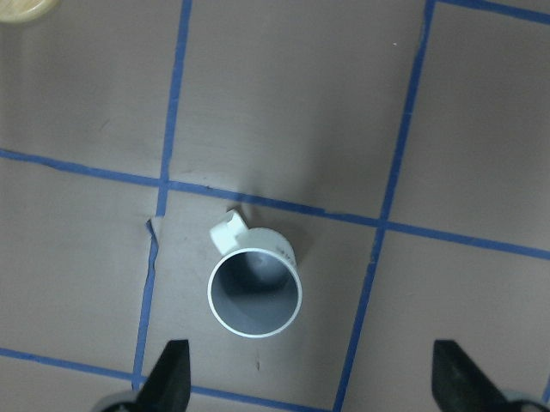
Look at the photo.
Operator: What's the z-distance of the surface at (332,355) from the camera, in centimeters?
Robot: About 44.2 centimeters.
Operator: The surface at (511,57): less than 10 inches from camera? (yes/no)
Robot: No.
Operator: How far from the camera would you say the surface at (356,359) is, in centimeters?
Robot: About 44.3 centimeters.
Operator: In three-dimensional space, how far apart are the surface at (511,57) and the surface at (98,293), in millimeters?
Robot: About 482 millimeters.
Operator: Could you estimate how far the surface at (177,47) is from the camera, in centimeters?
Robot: About 38.0 centimeters.
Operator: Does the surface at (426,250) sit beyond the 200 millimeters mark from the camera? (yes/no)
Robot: Yes.
